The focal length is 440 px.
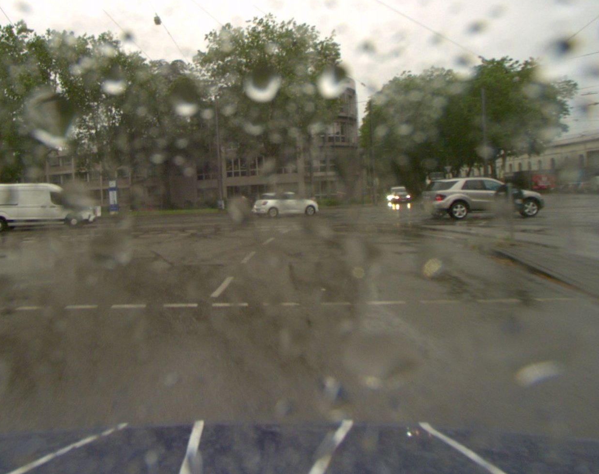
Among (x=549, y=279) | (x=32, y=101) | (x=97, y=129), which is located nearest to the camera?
(x=549, y=279)

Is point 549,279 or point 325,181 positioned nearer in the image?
point 549,279

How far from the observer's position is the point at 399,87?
7841cm

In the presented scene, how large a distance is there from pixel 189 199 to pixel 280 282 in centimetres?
6052

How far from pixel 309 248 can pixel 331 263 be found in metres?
2.35

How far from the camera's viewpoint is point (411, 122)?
251 ft

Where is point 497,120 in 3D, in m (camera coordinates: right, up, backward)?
(28.39, 17.75, -73.40)

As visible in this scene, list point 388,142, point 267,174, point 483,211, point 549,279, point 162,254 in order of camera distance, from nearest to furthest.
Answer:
point 549,279 < point 162,254 < point 483,211 < point 267,174 < point 388,142

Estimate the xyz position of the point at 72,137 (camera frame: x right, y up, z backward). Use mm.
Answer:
(-23247, 10061, -40470)

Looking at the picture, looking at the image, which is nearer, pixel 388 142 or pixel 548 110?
pixel 548 110

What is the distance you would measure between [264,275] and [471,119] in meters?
60.4

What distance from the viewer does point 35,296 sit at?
7036mm

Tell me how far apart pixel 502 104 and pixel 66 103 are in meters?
54.7

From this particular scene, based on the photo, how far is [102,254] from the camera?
12147mm

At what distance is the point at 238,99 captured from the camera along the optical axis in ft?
148

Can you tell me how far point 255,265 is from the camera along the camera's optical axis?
9.90 metres

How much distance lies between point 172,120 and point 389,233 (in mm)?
39366

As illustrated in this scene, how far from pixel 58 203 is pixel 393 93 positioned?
67.2 meters

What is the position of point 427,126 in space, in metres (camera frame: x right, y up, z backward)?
(18.77, 17.35, -73.52)

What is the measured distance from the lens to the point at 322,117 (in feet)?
140

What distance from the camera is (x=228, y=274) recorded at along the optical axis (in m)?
8.91

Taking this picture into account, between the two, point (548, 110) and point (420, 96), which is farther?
point (420, 96)

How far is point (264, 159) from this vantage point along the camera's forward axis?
6126 centimetres
